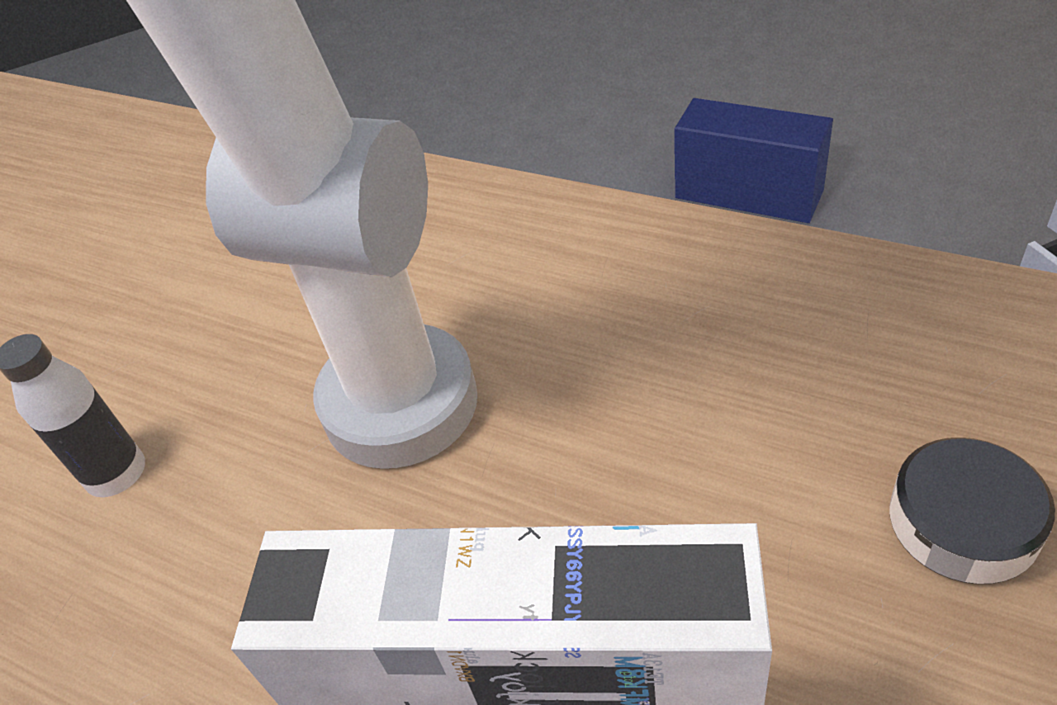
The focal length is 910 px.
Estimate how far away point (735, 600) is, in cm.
37.0
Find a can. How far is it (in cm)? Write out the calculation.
Position in the image: (971, 510)
Endpoints: (949, 578), (994, 443)
Size in pixels = √((994 − 949)² + (578 − 443)²) = 142 px
Physical size ≈ 8.7 cm
Distance = focal length × physical size / size in pixels = 910 × 8.7 / 142 = 55.8 cm
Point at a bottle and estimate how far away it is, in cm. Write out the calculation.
Position in the image: (70, 417)
Endpoints: (7, 341), (130, 486)
Size in pixels = √((130 − 7)² + (486 − 341)²) = 190 px
Physical size ≈ 13.6 cm
Distance = focal length × physical size / size in pixels = 910 × 13.6 / 190 = 65.1 cm
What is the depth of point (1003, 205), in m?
2.013
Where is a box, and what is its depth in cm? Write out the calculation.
Position in the image: (509, 616)
Endpoints: (241, 614), (767, 614)
Size in pixels = 767 − 241 = 526 px
Physical size ≈ 22.2 cm
Distance = focal length × physical size / size in pixels = 910 × 22.2 / 526 = 38.4 cm
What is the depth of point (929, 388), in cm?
62.7
